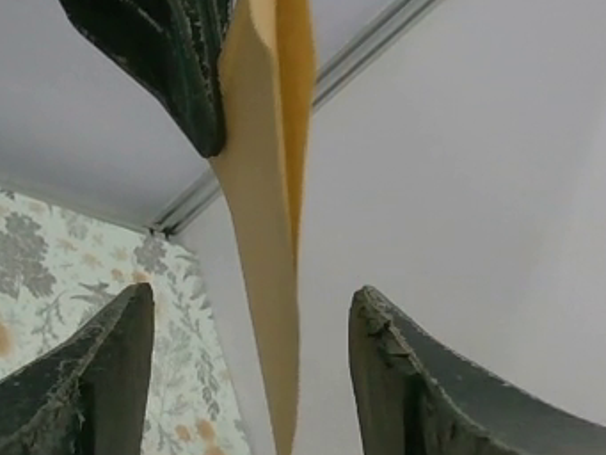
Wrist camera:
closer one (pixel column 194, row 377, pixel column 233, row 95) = pixel column 233, row 95
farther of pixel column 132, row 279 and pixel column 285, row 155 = pixel column 132, row 279
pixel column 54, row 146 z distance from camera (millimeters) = 886
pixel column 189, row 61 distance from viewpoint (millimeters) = 206
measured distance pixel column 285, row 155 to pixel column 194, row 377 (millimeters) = 776
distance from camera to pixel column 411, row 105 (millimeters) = 876
